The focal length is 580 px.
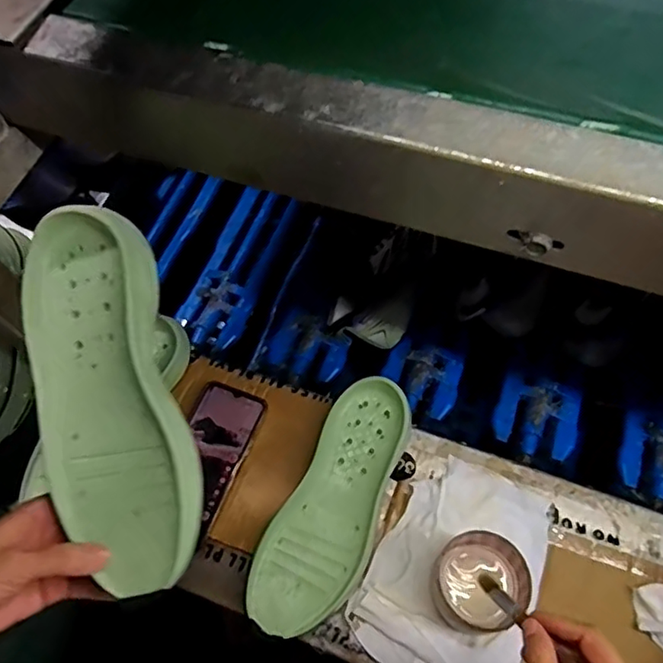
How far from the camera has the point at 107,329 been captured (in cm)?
39.6

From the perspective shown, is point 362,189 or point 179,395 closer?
point 362,189

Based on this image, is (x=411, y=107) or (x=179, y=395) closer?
(x=411, y=107)

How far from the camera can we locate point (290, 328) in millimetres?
739

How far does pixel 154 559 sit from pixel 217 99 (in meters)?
0.288

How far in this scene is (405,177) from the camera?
34.2cm

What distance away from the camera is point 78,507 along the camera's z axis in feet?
1.273

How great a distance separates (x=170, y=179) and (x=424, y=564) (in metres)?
0.638

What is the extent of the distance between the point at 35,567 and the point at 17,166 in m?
0.311

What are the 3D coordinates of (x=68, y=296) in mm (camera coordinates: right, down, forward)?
(-182, -24, 400)

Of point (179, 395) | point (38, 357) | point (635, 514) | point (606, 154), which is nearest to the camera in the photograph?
point (606, 154)

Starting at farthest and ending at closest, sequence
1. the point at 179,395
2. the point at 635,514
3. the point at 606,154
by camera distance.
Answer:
the point at 179,395, the point at 635,514, the point at 606,154

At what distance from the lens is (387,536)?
0.583 meters

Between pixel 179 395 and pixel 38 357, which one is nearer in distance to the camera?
pixel 38 357

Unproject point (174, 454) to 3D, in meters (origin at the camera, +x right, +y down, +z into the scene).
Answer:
(-0.103, 0.080, 0.377)

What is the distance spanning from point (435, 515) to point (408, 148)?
15.52 inches

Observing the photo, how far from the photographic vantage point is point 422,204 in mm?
357

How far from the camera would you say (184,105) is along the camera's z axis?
361 millimetres

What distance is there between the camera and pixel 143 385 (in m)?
0.373

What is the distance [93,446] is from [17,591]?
9.8cm

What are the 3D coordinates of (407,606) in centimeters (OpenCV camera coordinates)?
(7.2, 26.0, 54.7)

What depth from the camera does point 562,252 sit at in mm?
352

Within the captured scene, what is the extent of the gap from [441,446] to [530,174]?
381 mm
